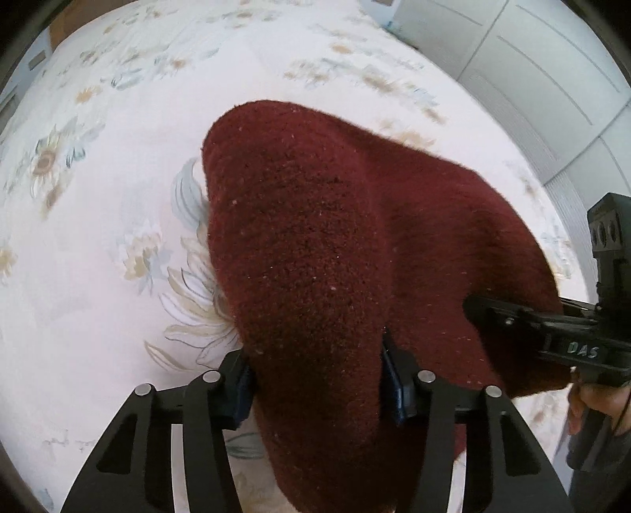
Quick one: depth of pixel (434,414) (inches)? That's 2.2 in.
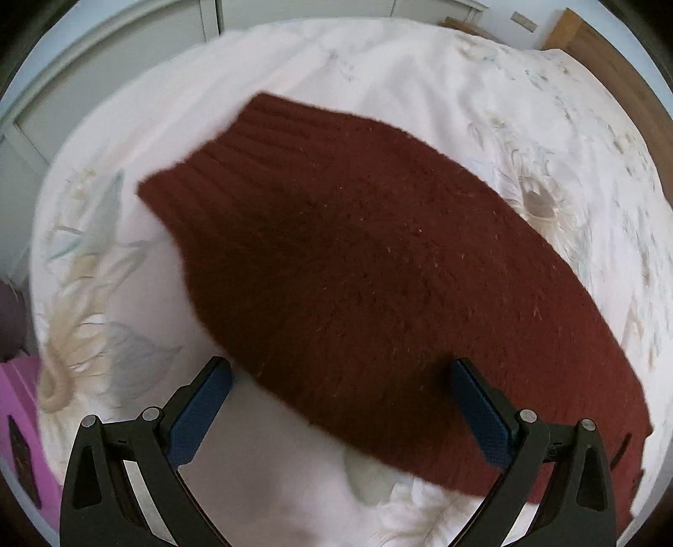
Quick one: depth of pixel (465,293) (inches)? That's 4.7 in.
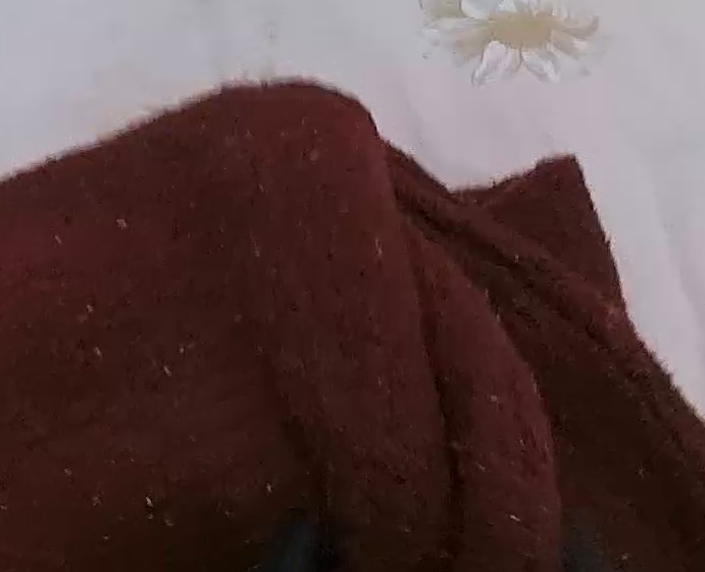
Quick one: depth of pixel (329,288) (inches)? That's 5.4 in.
